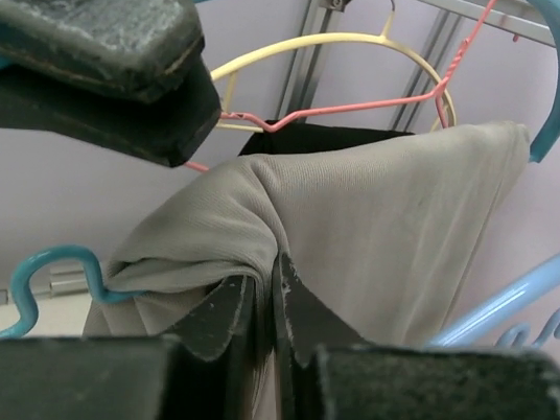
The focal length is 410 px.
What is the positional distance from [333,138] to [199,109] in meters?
0.421

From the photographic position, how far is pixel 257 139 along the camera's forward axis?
1.385ft

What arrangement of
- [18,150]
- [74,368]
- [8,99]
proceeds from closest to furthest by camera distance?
[74,368] < [8,99] < [18,150]

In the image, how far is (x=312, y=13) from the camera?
0.498 meters

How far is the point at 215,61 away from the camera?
1.718 ft

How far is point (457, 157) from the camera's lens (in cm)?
20.6

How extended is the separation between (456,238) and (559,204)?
446 mm

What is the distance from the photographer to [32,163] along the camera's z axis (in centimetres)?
50.6

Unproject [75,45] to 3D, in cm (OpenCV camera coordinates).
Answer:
(-2.3, -1.8, 4.5)

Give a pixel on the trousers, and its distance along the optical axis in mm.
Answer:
(380,225), 187 mm

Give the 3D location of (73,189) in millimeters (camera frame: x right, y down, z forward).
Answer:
(-281, -28, 551)

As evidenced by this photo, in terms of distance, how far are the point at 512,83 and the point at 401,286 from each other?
532 millimetres

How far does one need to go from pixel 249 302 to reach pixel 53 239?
57.9 centimetres

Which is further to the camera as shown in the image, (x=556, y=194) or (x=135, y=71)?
(x=556, y=194)

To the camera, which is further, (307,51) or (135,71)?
(307,51)

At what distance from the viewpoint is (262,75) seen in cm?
56.6

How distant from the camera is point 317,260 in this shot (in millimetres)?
174

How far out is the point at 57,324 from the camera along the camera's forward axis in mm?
522
